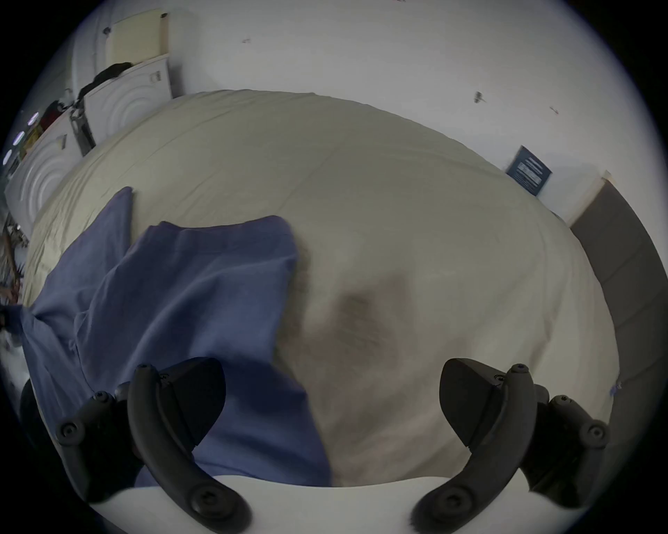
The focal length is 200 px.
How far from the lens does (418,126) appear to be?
0.472 meters

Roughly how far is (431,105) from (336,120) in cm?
44.9

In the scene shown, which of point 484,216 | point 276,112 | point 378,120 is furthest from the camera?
point 378,120

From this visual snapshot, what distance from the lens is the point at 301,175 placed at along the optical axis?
0.642 feet

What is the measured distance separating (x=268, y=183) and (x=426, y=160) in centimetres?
26.6

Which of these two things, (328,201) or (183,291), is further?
(328,201)

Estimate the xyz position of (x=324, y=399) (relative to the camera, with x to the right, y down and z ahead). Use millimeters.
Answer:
(-5, 72, 91)

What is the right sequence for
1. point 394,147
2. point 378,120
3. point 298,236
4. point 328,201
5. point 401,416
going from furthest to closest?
point 378,120, point 394,147, point 328,201, point 298,236, point 401,416

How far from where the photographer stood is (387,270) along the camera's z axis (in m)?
0.143

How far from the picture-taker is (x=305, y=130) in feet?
0.925

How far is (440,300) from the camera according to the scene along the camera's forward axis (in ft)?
0.439

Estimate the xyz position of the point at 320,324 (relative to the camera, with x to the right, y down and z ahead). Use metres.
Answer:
(-0.008, 0.034, 0.115)

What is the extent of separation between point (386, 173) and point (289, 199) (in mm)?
132

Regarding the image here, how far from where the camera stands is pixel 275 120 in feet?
0.999

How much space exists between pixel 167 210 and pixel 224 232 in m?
0.088

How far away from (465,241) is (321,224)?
149 millimetres

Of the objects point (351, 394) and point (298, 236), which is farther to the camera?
point (298, 236)

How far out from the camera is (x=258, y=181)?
0.597 ft

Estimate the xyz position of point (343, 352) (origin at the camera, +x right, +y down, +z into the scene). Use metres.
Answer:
(0.005, 0.049, 0.107)

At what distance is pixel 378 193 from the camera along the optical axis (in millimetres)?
196

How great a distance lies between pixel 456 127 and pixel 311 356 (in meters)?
0.819

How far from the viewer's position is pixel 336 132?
0.291 m

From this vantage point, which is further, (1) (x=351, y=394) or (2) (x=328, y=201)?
(2) (x=328, y=201)
